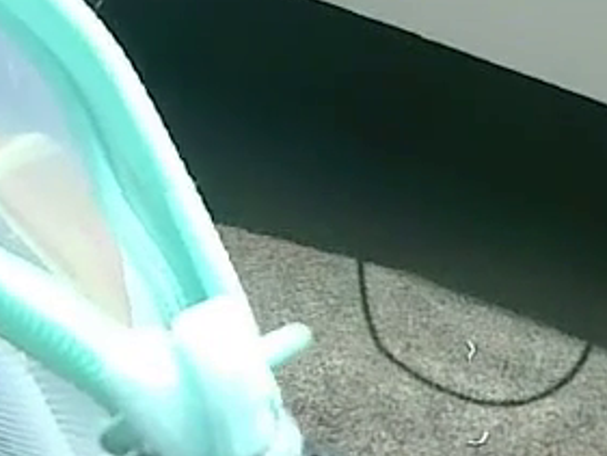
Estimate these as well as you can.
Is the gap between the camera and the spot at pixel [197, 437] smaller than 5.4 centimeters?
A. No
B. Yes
A
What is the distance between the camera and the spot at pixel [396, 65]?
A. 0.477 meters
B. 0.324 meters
A
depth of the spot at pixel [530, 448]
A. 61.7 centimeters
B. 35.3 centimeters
B
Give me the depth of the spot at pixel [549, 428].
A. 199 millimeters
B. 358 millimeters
B
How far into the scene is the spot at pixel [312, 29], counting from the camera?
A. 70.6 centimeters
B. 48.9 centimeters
B
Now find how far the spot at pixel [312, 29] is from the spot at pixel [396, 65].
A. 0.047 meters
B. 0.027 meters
A
